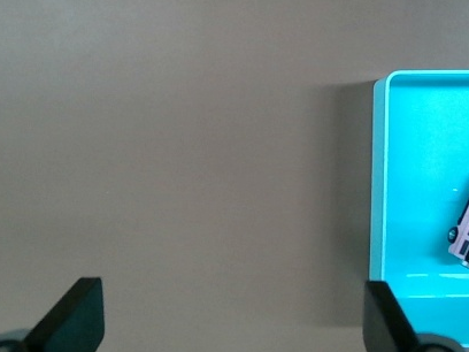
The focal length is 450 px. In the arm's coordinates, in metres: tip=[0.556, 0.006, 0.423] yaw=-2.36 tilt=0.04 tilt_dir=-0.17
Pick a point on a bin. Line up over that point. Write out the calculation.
Bin: at (378, 183)
Going straight down, the gripper lands at: (262, 150)
Gap right in the image ≈ 0.127 m
Gap up in the image ≈ -0.029 m
Image right, in the arm's axes = (cos(yaw), sin(yaw)) = (cos(-2.36), sin(-2.36)) = (-0.710, -0.704)
Image up, in the arm's axes = (-sin(yaw), cos(yaw)) = (0.704, -0.710)
Move = gap right × image right + gap up × image up = 0.127 × (-0.710, -0.704) + (-0.029) × (0.704, -0.710) = (-0.111, -0.069) m
New position = tip + move = (0.556, 0.006) + (-0.111, -0.069) = (0.445, -0.063) m
Distance to move = √((-0.111)² + (-0.069)²) = 0.131 m
Already lined up (within 0.02 m)? 0.131 ≥ 0.02, so no
